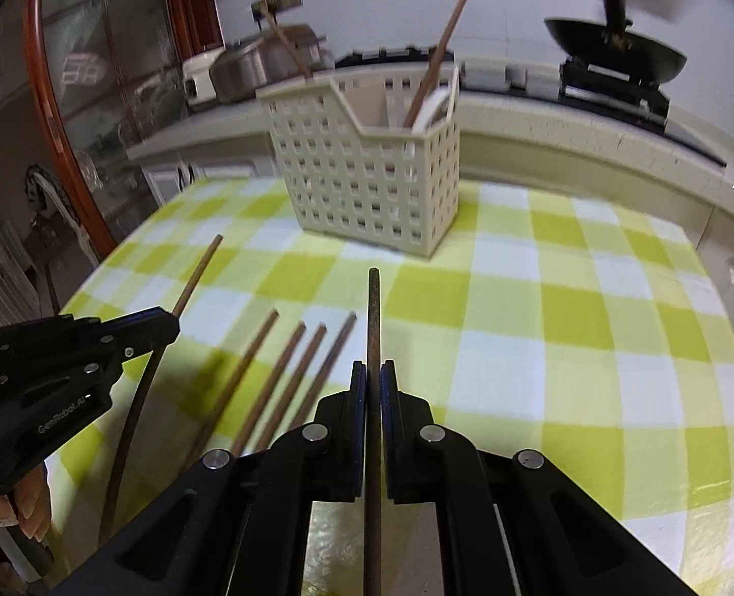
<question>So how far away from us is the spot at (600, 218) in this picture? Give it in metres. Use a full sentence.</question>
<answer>The scene depth at the spot at (600, 218) is 0.270 meters.</answer>
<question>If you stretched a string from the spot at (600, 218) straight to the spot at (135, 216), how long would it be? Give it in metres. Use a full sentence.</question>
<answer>In the real scene, the spot at (600, 218) and the spot at (135, 216) are separated by 1.555 meters, point to point.</answer>
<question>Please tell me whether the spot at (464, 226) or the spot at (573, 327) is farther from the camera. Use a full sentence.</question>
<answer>For the spot at (464, 226) versus the spot at (573, 327), the deeper object is the spot at (464, 226).</answer>
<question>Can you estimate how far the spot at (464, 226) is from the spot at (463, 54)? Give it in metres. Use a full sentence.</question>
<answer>The real-world distance between the spot at (463, 54) and the spot at (464, 226) is approximately 0.769 meters.</answer>
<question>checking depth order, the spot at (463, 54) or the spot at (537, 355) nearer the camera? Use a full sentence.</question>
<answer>Comparing how far the spot at (463, 54) and the spot at (537, 355) are from the camera, the nearer is the spot at (537, 355).</answer>
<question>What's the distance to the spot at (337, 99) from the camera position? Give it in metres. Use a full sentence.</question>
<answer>The z-distance from the camera to the spot at (337, 99) is 0.185 meters.</answer>
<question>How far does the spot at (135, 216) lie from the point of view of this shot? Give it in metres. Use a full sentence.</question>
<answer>The picture puts the spot at (135, 216) at a depth of 1.089 meters.</answer>
